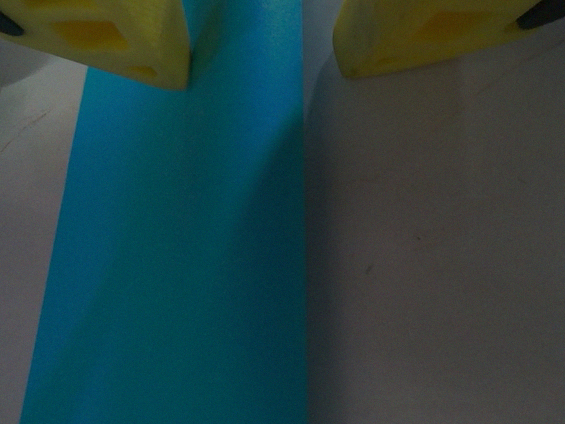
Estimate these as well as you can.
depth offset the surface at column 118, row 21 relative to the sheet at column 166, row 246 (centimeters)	-3
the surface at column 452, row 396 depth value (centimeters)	6
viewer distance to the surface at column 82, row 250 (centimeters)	11
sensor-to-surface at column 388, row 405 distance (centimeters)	7
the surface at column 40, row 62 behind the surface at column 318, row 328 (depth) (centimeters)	8
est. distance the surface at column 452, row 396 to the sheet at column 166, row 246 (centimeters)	7
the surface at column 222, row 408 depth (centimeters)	7
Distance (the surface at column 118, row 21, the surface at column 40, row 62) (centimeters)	13
